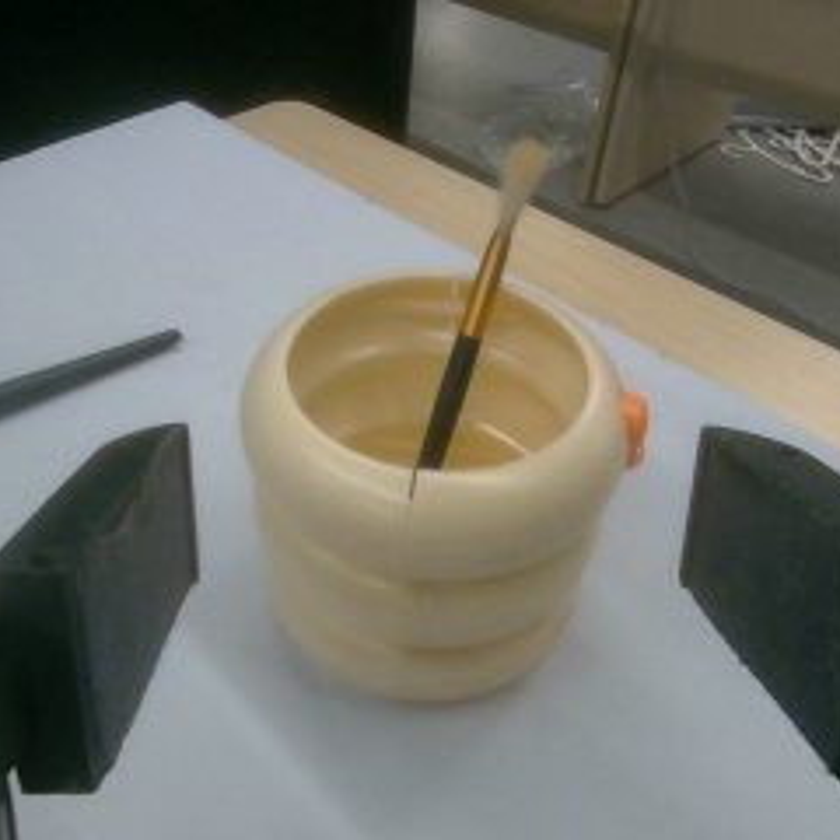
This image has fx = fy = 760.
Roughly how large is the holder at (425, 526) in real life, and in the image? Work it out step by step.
True span ≈ 12.8 cm
Edges: (435, 274), (435, 701)
Apparent span = 701 - 274 = 427 px
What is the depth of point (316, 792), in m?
0.218
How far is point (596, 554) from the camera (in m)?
0.277
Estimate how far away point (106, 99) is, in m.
0.557
